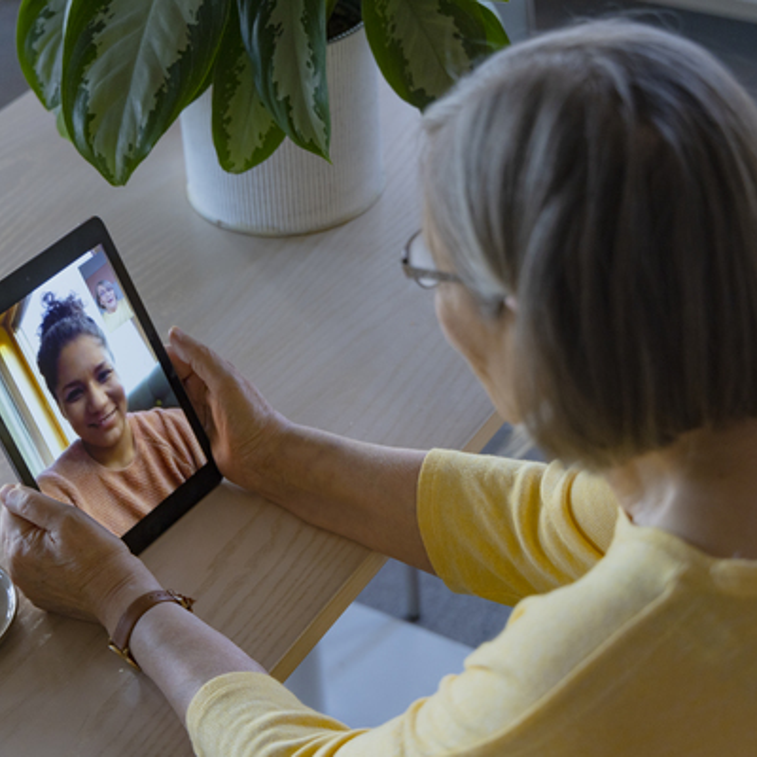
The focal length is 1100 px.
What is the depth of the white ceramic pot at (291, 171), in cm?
123.5
